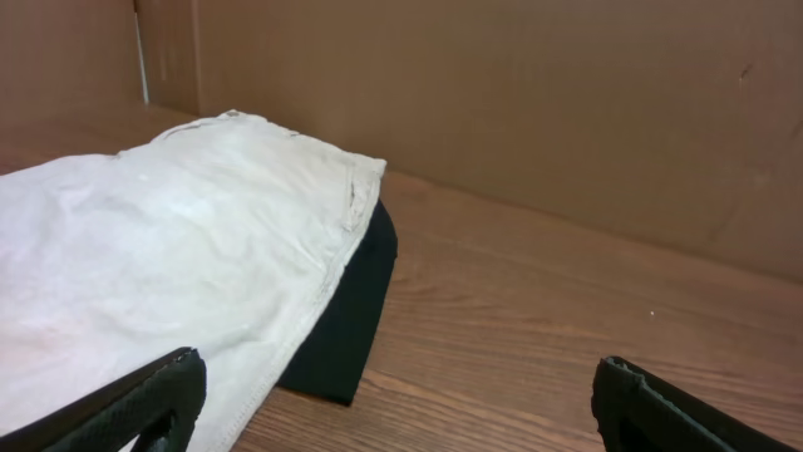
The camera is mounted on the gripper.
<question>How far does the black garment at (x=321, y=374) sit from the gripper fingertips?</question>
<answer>20.9 cm</answer>
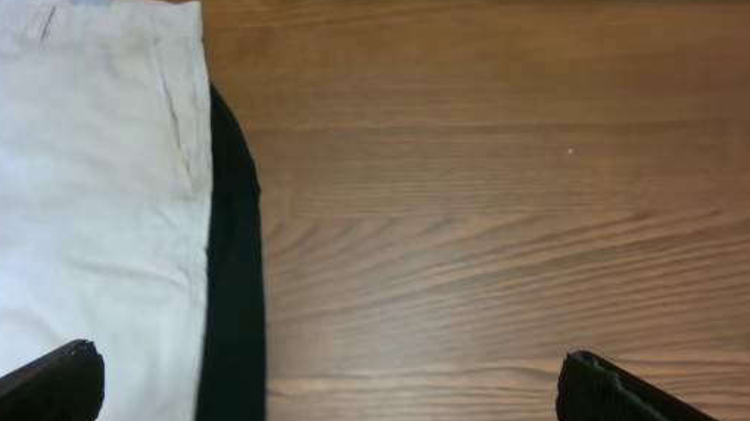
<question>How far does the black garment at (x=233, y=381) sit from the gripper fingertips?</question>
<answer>27.9 cm</answer>
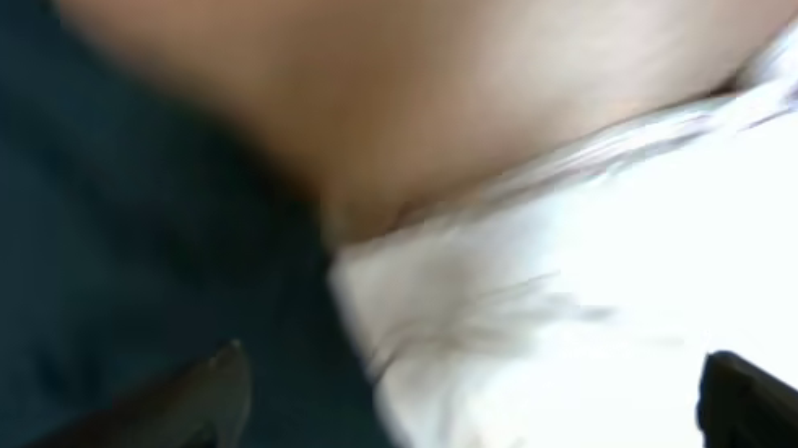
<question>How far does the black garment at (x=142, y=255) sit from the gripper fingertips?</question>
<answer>20.9 cm</answer>
